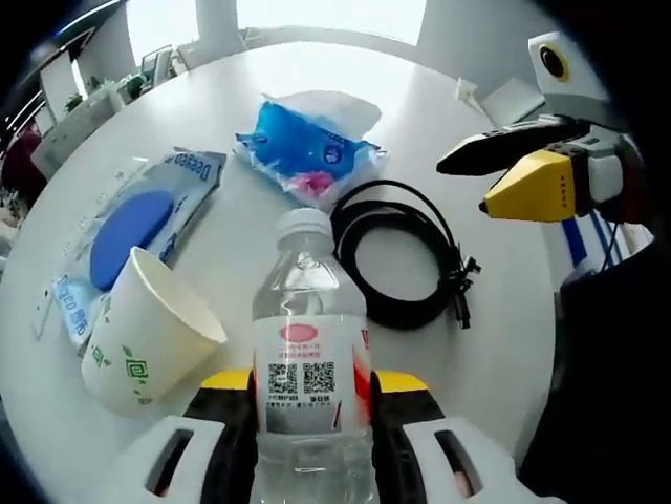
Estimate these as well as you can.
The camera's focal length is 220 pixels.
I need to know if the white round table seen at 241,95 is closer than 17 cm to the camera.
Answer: No
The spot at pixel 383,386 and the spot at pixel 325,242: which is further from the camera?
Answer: The spot at pixel 325,242
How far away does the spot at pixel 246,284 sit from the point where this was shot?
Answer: Approximately 15.4 cm
